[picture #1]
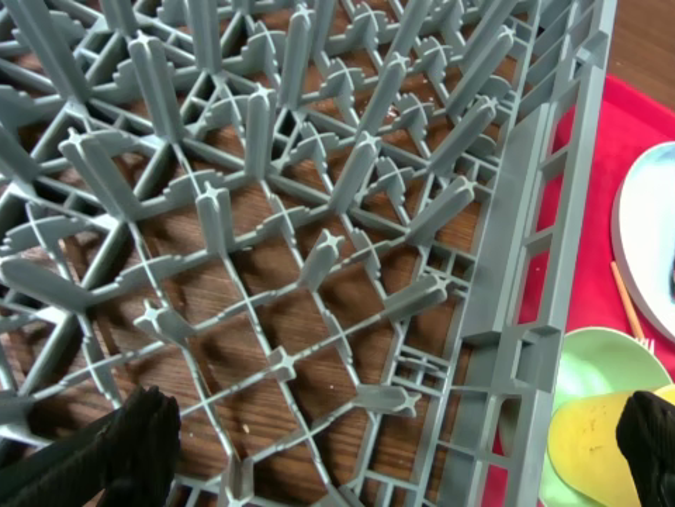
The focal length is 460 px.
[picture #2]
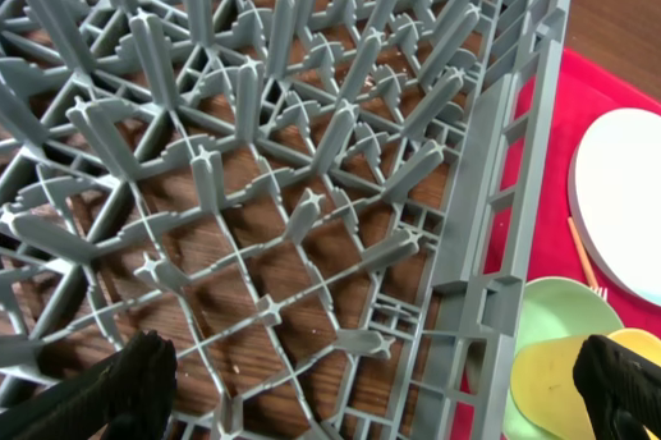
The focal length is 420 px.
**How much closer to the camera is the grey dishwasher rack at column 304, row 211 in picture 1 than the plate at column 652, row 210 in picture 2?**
118 mm.

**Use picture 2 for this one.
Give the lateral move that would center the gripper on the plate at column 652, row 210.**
255 mm right.

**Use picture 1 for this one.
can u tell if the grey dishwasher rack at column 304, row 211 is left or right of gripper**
Left.

